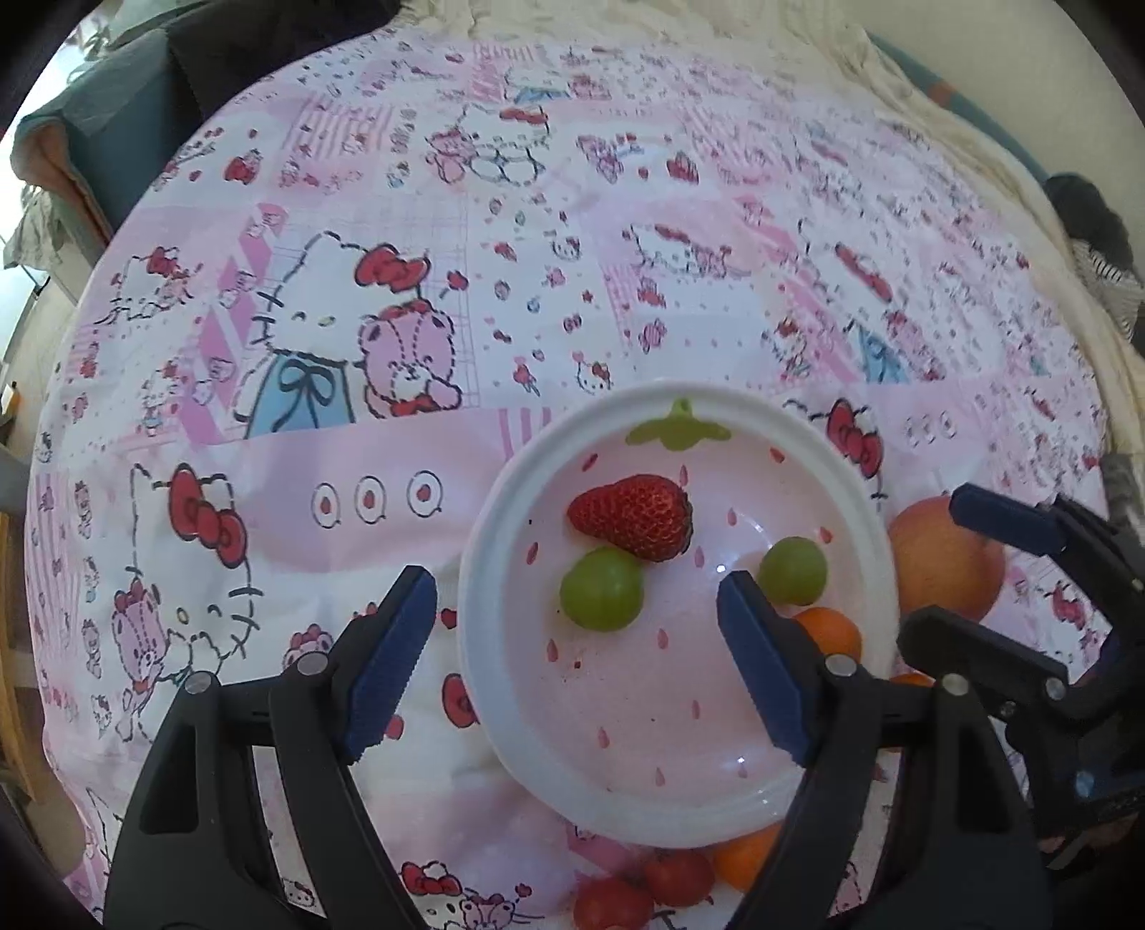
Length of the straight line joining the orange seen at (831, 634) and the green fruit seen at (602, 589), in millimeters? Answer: I'd say 98 mm.
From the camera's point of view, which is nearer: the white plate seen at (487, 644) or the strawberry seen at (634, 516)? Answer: Closer: the white plate
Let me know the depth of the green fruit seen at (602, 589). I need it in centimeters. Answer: That's 15.5 cm.
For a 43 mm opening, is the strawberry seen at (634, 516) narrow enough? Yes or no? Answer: Yes.
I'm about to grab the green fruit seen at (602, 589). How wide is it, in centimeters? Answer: My estimate is 3.2 cm.
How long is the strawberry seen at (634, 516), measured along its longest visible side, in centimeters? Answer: Around 4.5 cm, longest side.
